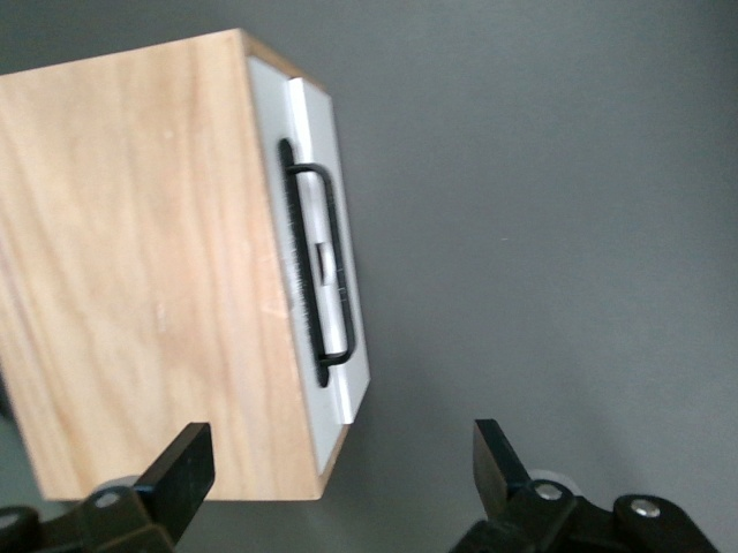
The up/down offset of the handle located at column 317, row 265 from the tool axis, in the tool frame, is 6 centimetres up.
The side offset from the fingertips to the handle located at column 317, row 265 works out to 4 centimetres to the left.
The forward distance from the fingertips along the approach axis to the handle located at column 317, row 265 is 23 centimetres.
